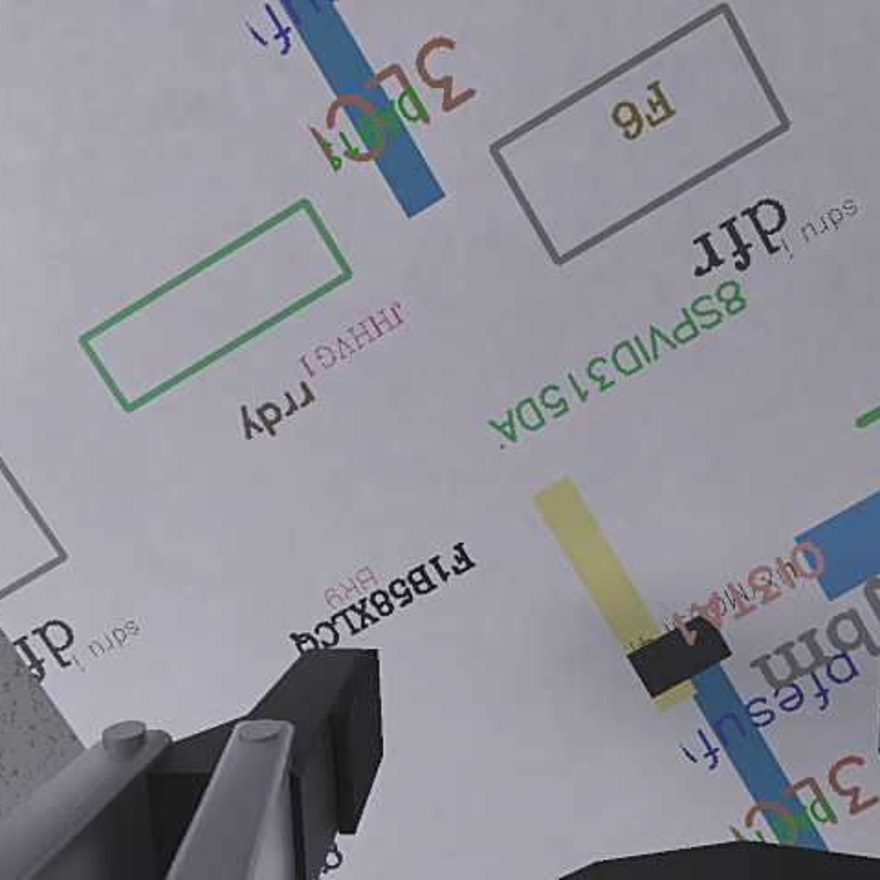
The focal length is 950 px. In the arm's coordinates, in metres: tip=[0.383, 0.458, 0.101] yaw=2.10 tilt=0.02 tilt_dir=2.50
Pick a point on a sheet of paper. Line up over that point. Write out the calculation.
Sheet of paper: at (534, 393)
Going straight down, the gripper lands at: (607, 607)
Offset right in the picture ≈ -0.013 m
Offset up in the picture ≈ 0.040 m
Picture right, in the arm's axes = (cos(yaw), sin(yaw)) = (cos(2.10), sin(2.10)) = (-0.505, 0.863)
Picture up, in the arm's axes = (-sin(yaw), cos(yaw)) = (-0.863, -0.505)
Move = offset right · picture right + offset up · picture up = -0.013 · (-0.505, 0.863) + 0.040 · (-0.863, -0.505) = (-0.028, -0.031) m
Goal = tip + move = (0.383, 0.458) + (-0.028, -0.031) = (0.355, 0.427) m
Length of the move = √((-0.028)² + (-0.031)²) = 0.042 m
Lined up to begin with (within 0.02 m)? 0.042 ≥ 0.02, so no
